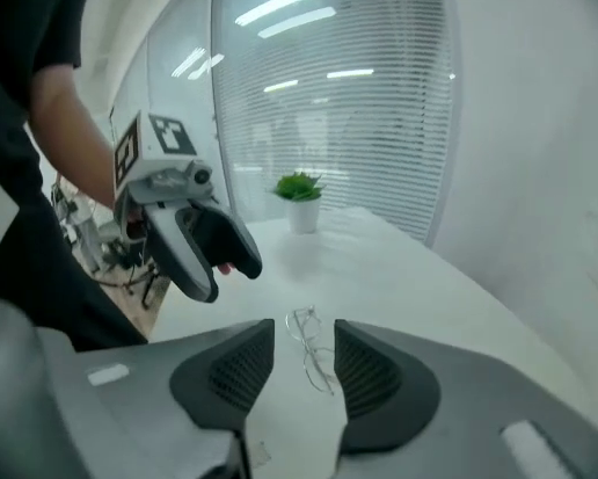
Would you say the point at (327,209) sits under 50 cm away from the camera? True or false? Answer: False
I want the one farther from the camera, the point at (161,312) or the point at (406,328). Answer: The point at (161,312)
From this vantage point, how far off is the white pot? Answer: 45.3 cm
